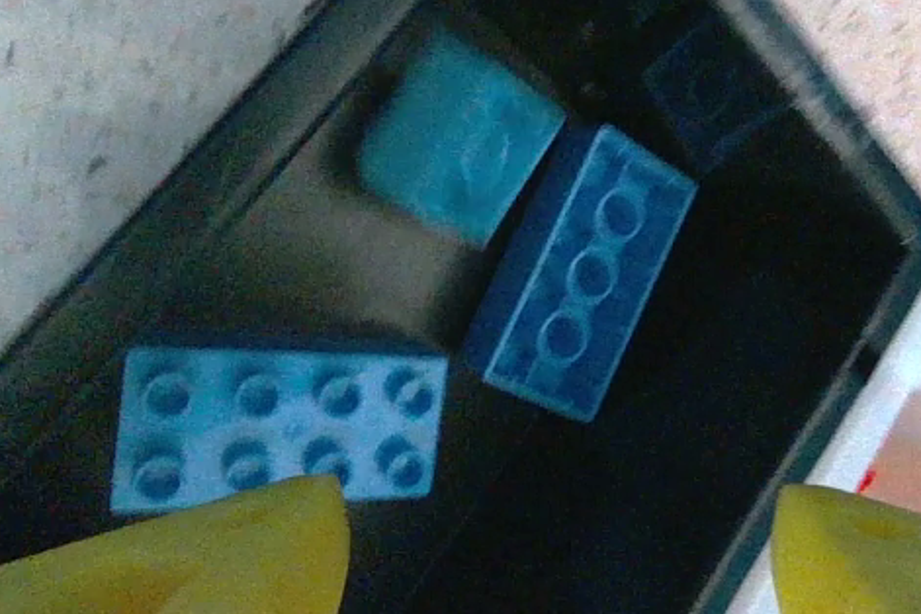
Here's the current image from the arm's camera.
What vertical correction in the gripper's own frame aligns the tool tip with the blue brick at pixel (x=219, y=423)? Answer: It's 2.6 cm down in the gripper's frame.
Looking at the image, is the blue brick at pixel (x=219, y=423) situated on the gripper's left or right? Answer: My answer: left.
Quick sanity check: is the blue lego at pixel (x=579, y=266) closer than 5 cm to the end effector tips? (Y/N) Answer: N.
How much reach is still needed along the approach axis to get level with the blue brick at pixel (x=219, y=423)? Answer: That'd be 4.7 cm.
